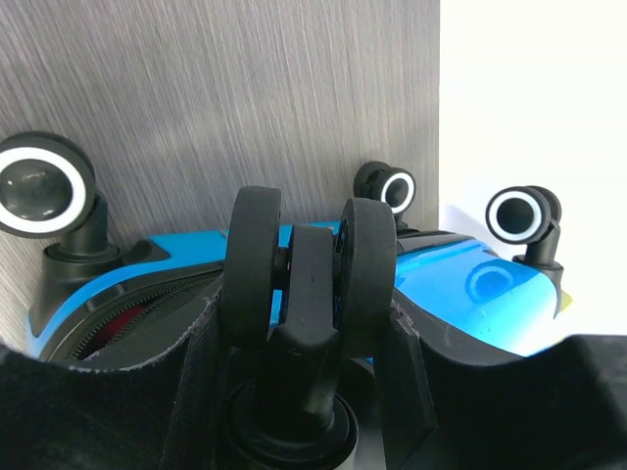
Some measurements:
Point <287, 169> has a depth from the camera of 377 mm.
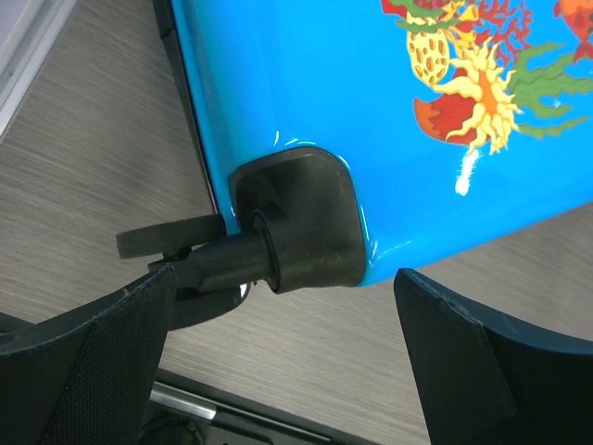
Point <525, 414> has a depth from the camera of 68 mm.
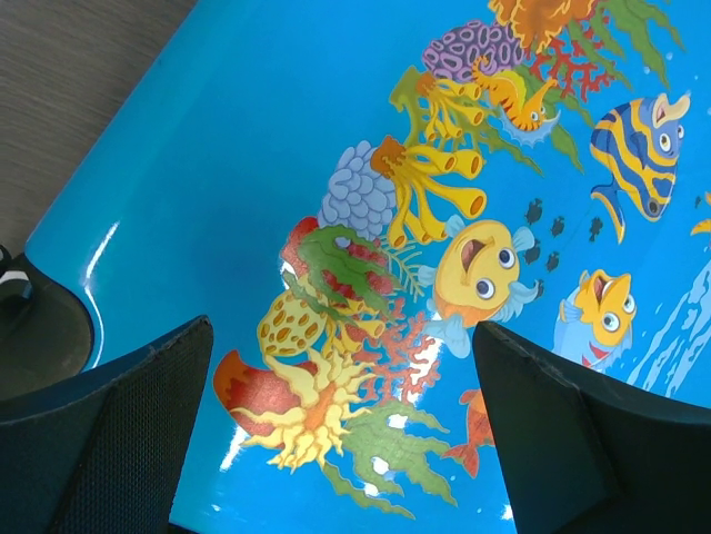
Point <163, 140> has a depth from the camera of 143 mm.
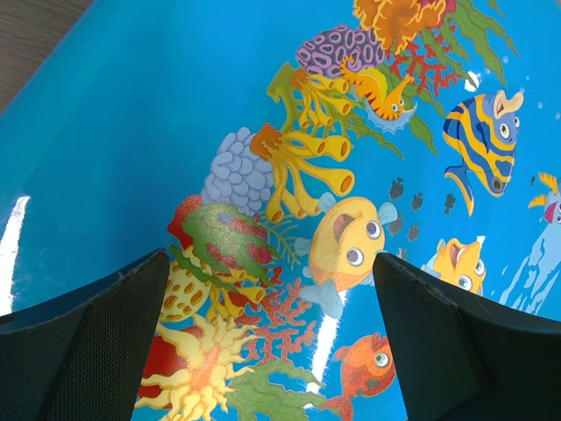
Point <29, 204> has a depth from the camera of 116 mm.
